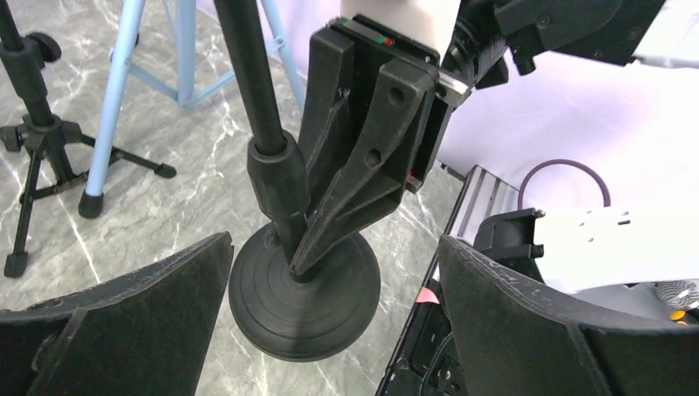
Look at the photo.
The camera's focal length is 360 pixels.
From the camera's perspective, does the hand sit right or left of the tripod leg at column 18, row 268?

right

Is the tripod leg at column 18, row 268 found to the left or right of the black round-base mic stand at column 304, row 311 in this wrist-cam image?

left

